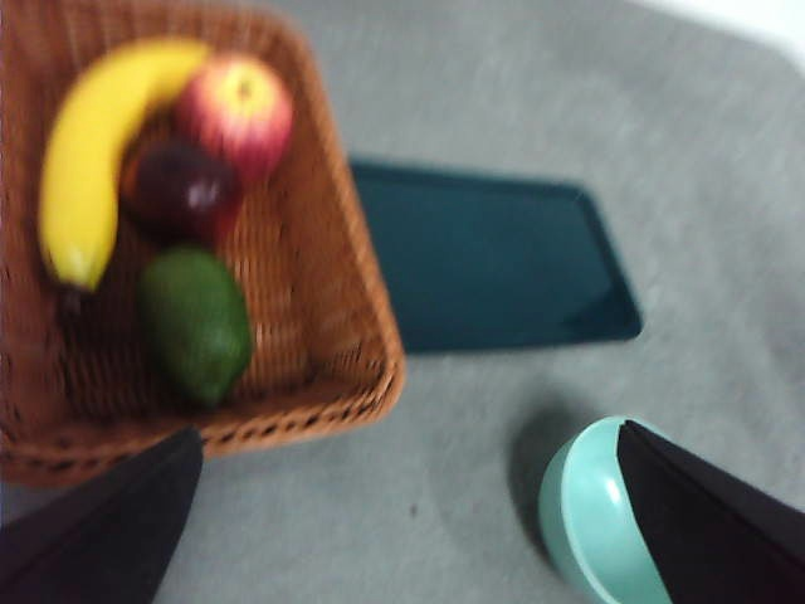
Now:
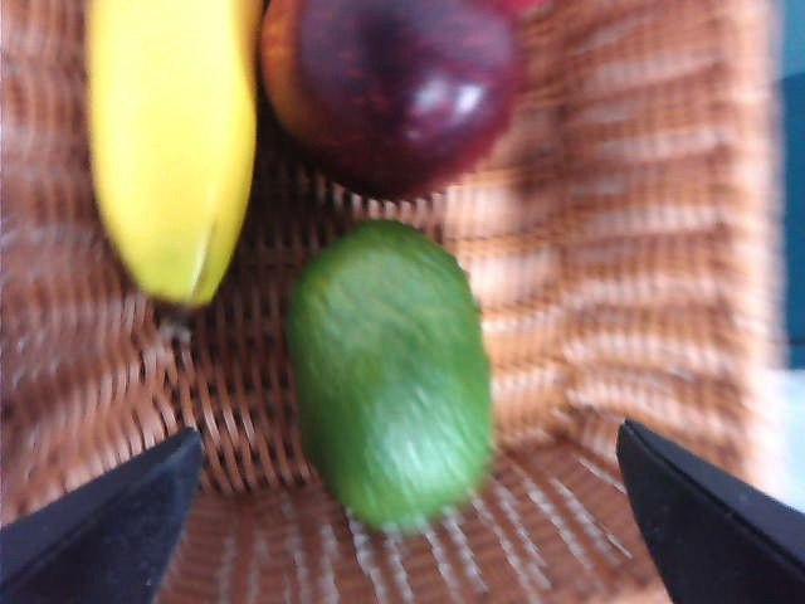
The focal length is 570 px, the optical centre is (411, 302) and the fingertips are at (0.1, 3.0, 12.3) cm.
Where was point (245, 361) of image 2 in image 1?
[110, 345]
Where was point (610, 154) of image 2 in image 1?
[302, 235]
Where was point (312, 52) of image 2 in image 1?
[143, 174]
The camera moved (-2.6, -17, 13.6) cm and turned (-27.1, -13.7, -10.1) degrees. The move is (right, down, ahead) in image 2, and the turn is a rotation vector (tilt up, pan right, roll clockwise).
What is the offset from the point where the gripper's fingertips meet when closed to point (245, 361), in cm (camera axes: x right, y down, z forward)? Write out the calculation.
In image 1: (110, 345)
Lens distortion: small
Without the rotation = (110, 345) rotated by (27.1, 13.7, 10.1) degrees = (270, 28)
Shift in y = 28 - 361 = -333 px
Pixels from centre = 28 - 302 = -274 px
Depth = (focal length * move down - pixels from centre * move ahead) / shift = (570 * (-17) - (-274) * 13.6) / (-333) = (-9690 - (-3726.4)) / (-333) = -5963.6 / (-333) = 17.9 cm
Right of the camera = (x - centre x) * depth / focal length = (245 - 411) * 17.9 / 570 = -5.2 cm
Down from the camera = (y - centre y) * depth / focal length = (361 - 302) * 17.9 / 570 = 1.9 cm
Offset = (right, down, depth) - fingertips = (-5.2, 1.9, 17.9) - (0.1, 3.0, 12.3) = (-5.3, -1.1, 5.6) cm
Between the fingers? no
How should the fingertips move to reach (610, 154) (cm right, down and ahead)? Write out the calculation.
In image 1: (302, 235)
Lens distortion: small
Without the rotation = (302, 235) rotated by (27.1, 13.7, 10.1) degrees = (477, -86)
Shift in y = -86 - 154 = -240 px
Pixels from centre = -86 - 302 = -388 px
Depth = (focal length * move down - pixels from centre * move ahead) / shift = (570 * (-17) - (-388) * 13.6) / (-240) = (-9690 - (-5276.8)) / (-240) = -4413.2 / (-240) = 18.4 cm
Right of the camera = (x - centre x) * depth / focal length = (610 - 411) * 18.4 / 570 = 6.4 cm
Down from the camera = (y - centre y) * depth / focal length = (154 - 302) * 18.4 / 570 = -4.8 cm
Offset = (right, down, depth) - fingertips = (6.4, -4.8, 18.4) - (0.1, 3.0, 12.3) = (6.3, -7.8, 6.1) cm
Between the fingers? no
